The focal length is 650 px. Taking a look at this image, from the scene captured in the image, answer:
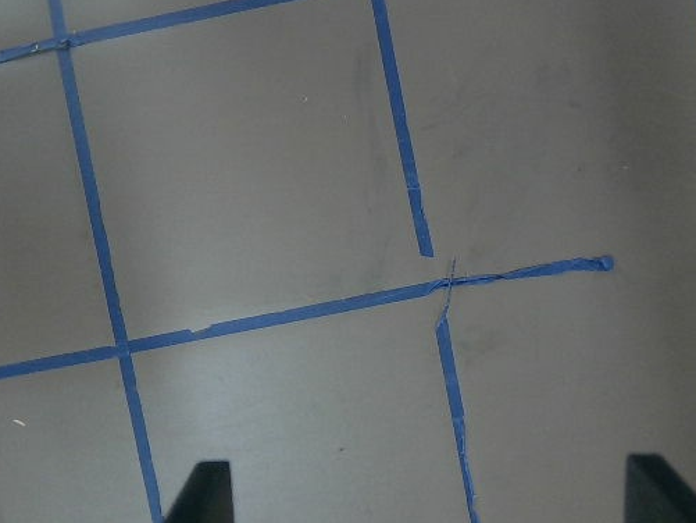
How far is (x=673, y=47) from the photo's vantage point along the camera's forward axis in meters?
0.46

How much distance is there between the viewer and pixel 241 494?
0.51m

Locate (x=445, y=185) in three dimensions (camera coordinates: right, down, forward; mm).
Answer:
(73, -57, 482)

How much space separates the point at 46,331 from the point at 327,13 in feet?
1.07

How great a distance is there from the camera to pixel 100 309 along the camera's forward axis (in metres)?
0.51

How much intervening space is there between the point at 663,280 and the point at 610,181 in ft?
0.28

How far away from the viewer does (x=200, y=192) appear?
49.5cm

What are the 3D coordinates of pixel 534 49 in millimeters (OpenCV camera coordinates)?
(139, -158, 470)

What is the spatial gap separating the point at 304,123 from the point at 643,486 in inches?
15.52

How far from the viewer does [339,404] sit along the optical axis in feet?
1.64

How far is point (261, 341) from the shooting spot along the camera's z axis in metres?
0.50

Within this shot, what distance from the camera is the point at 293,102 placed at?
48.5 centimetres

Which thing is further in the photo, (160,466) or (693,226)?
(160,466)

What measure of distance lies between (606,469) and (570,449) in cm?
3.2

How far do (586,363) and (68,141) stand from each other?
42.9 centimetres

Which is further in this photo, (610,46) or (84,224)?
(84,224)

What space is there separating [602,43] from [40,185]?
1.435ft

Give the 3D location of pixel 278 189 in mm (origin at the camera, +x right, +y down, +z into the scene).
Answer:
(-53, -54, 491)

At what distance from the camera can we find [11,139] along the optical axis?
0.50m

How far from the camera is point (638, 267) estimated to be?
0.48m
